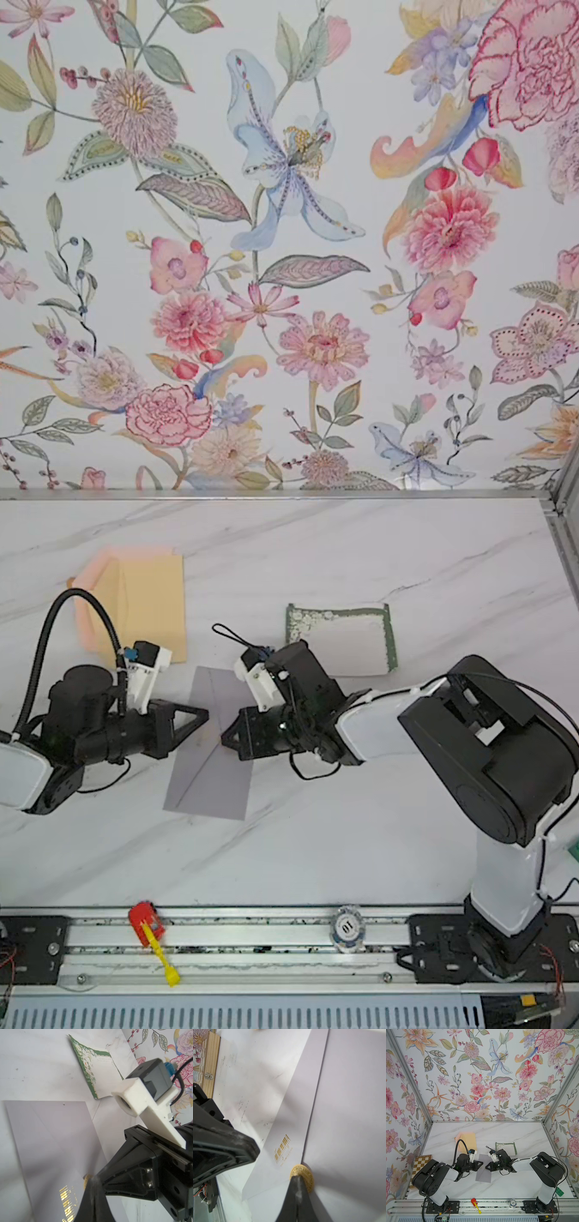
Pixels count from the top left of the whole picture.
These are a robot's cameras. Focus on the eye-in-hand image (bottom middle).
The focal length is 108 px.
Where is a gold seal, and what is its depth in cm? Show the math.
Pixel: (307, 1172)
Edges: (292, 1168), (314, 1183)
Span in pixels = √((314 - 292)² + (1183 - 1168)²) = 27 px
True span ≈ 2.4 cm
Distance = focal length × true span / span in pixels = 108 × 2.4 / 27 = 9.6 cm
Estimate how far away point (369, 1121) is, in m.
0.066
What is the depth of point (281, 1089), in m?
0.122
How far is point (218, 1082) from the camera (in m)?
0.320
